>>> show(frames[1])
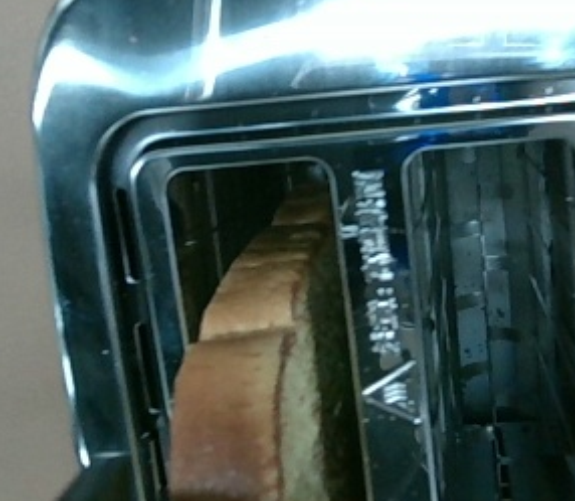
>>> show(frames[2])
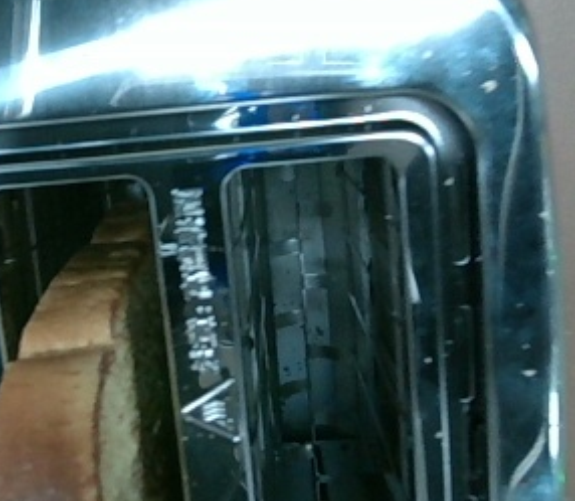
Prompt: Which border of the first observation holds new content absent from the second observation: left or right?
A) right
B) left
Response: B

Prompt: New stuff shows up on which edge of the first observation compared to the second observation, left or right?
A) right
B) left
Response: B

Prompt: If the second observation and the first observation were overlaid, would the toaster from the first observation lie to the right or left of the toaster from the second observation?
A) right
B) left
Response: A

